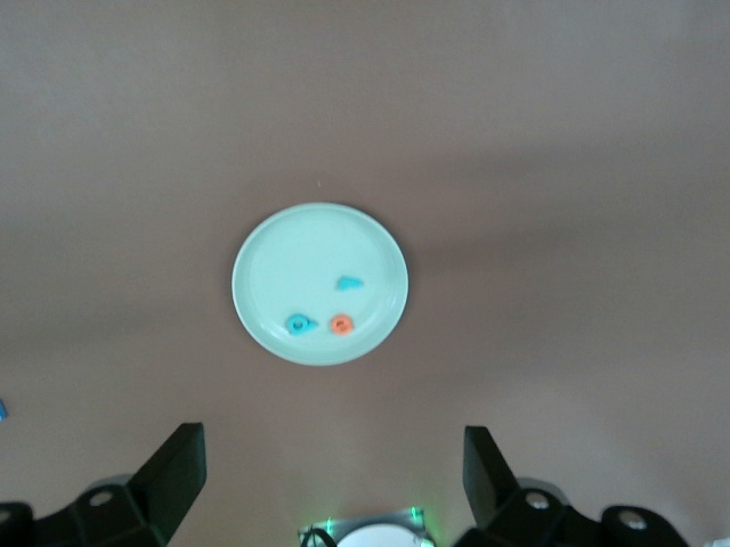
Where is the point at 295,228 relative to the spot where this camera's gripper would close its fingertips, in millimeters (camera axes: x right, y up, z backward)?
(-69, 112, -328)

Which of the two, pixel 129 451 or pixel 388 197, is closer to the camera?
pixel 388 197

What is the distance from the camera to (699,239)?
0.554 metres

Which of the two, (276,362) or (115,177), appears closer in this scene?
(115,177)

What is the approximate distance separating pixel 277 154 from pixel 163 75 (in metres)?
0.129

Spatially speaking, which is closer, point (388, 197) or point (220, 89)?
point (220, 89)

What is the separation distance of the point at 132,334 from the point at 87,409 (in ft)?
0.422

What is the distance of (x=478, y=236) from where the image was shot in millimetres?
520

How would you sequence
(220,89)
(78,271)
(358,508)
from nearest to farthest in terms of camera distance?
(220,89) < (78,271) < (358,508)

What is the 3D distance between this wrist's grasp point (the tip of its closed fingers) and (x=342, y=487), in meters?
0.548

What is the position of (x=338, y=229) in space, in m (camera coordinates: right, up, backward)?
(-0.033, 0.051, -0.498)

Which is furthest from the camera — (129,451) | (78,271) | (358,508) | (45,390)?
(358,508)

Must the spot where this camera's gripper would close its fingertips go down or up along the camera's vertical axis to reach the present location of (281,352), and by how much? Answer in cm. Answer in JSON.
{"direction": "down", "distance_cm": 3.3}

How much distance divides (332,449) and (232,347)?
0.693 ft

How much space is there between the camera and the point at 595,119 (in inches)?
19.02

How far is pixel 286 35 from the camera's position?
16.69 inches

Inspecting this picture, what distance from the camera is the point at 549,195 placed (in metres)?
0.510

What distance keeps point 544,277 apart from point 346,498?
1.417 feet

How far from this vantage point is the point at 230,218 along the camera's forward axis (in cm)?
48.4

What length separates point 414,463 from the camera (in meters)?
0.645

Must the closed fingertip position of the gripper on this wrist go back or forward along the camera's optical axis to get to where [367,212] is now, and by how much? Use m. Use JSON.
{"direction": "forward", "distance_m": 0.333}

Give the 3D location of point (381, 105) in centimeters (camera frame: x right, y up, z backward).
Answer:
(1.4, 17.6, -45.7)

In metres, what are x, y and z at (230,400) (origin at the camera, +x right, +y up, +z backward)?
(-0.178, -0.163, -0.573)

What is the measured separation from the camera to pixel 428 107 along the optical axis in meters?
0.462

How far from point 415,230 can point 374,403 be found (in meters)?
0.247

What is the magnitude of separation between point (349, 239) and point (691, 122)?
411 mm

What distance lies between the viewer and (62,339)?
516mm
